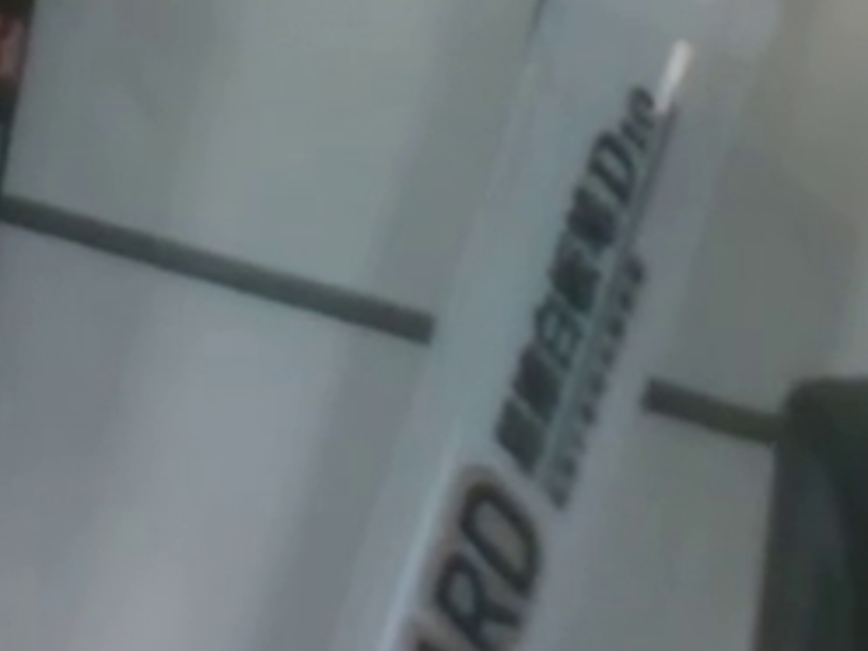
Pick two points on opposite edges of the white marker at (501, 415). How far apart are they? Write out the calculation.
Physical size ~ 1.5 cm
Opposite edges: (422, 389), (621, 455)
Apparent size = sqrt((621 - 422)**2 + (455 - 389)**2) = 210 px
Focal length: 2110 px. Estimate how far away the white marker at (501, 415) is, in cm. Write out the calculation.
Distance = focal length * physical size / apparent size = 2110 * 1.5 / 210 = 15.1 cm
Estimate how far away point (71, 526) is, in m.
0.173
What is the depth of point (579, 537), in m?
0.150
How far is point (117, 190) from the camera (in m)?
0.173
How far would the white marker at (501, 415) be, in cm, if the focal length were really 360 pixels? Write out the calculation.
Distance = focal length * physical size / apparent size = 360 * 1.5 / 210 = 2.6 cm
